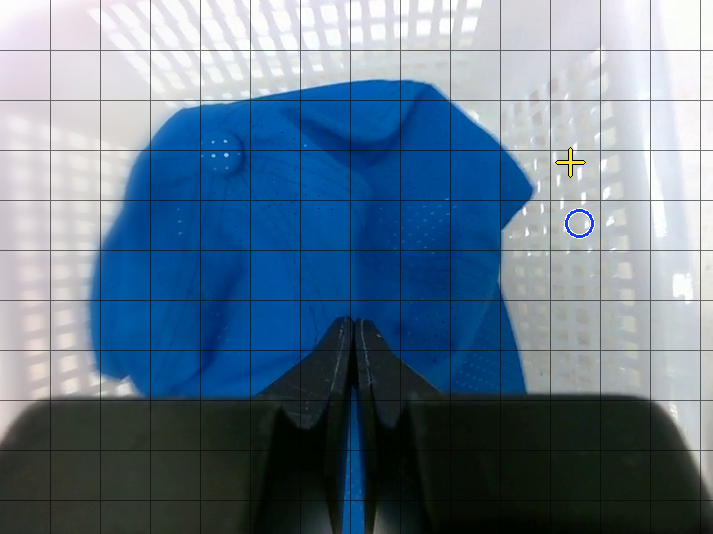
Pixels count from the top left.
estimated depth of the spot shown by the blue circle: 186 mm
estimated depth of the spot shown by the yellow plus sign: 188 mm
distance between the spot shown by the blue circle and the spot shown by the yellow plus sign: 26 mm
